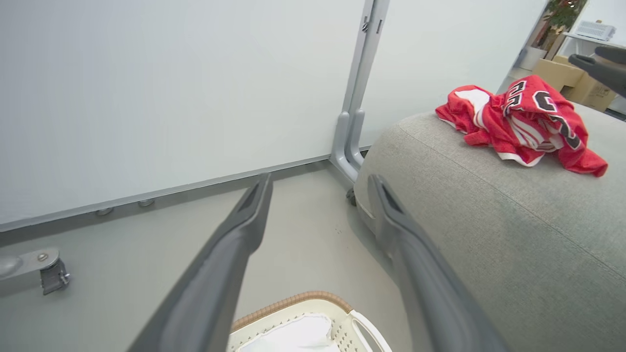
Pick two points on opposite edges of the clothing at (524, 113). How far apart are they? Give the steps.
Real size ≈ 14.1 cm
Edges: (517, 162), (531, 75)
Size in pixels = √((531 - 517)² + (162 - 75)²) = 88 px
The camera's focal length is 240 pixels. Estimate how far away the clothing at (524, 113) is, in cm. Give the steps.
Depth = focal length × real size / size in pixels = 240 × 14.1 / 88 = 38.5 cm
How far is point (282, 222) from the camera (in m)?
0.656
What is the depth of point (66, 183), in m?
0.460
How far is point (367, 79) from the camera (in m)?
0.725
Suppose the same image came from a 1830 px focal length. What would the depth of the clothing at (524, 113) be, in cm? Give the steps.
Depth = focal length × real size / size in pixels = 1830 × 14.1 / 88 = 293.2 cm
